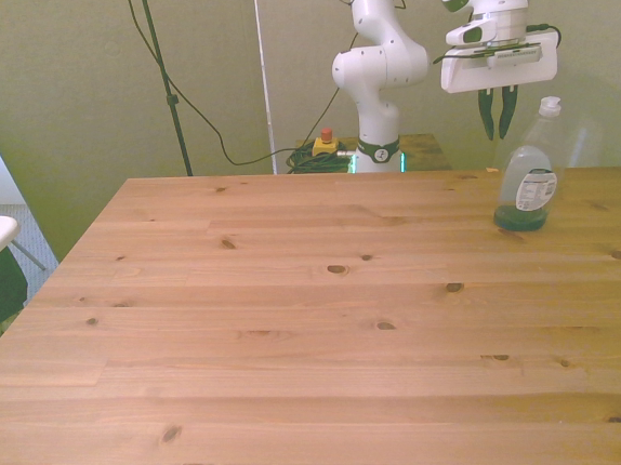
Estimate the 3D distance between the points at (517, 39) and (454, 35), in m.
0.105
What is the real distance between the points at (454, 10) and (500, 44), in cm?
12.1
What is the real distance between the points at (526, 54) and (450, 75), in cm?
13.3
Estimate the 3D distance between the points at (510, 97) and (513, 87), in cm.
1.9
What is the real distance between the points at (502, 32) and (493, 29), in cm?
1.5
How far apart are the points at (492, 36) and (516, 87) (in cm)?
11.1
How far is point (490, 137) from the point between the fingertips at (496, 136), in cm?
1.8
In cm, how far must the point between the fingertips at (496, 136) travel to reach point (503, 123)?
2.8
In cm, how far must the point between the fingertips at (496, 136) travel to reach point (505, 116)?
4.3
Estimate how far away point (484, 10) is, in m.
0.702
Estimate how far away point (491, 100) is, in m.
0.767
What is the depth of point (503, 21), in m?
0.689
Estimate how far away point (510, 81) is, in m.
0.748
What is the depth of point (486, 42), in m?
0.711
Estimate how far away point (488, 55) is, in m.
0.734
